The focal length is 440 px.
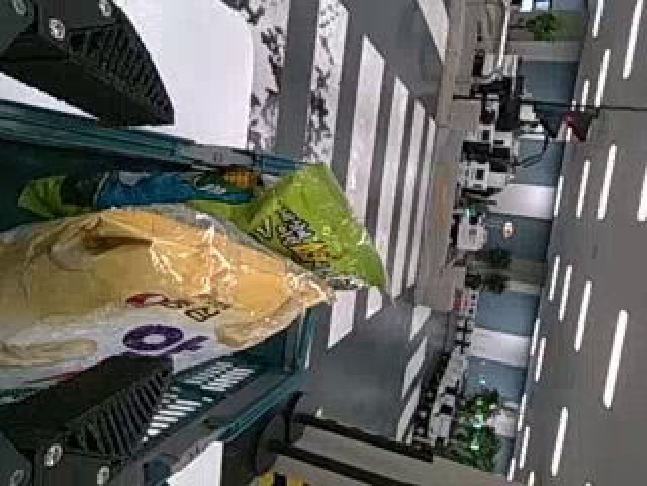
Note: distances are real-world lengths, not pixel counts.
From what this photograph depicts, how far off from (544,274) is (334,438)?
1219.7 cm

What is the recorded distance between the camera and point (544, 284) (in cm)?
1325.6

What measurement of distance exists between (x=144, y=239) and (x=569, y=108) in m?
6.444

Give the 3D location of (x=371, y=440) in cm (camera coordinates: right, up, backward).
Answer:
(28.7, -118.7, -262.8)

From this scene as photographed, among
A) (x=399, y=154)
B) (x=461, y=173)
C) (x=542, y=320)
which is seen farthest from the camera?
(x=542, y=320)

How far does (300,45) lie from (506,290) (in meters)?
13.131

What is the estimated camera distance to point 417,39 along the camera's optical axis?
4297 mm

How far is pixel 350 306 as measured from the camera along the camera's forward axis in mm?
3652

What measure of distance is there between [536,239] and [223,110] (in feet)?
47.509

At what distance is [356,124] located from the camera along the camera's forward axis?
310.6 centimetres

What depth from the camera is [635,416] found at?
450.9cm

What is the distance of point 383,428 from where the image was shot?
5.829 meters

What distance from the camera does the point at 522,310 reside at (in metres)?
13.464

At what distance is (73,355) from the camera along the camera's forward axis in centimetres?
20.9

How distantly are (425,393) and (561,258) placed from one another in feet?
16.473

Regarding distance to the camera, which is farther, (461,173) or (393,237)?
(461,173)

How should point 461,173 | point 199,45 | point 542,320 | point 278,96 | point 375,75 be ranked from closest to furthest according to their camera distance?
point 199,45
point 278,96
point 375,75
point 461,173
point 542,320

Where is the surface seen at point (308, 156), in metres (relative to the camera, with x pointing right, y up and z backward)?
(-0.083, 0.482, -2.460)

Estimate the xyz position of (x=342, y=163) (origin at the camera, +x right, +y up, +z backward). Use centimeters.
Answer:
(13.2, 54.3, -297.4)

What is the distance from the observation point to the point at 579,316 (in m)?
7.980

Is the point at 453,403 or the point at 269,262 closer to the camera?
the point at 269,262

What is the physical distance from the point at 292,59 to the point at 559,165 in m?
13.271
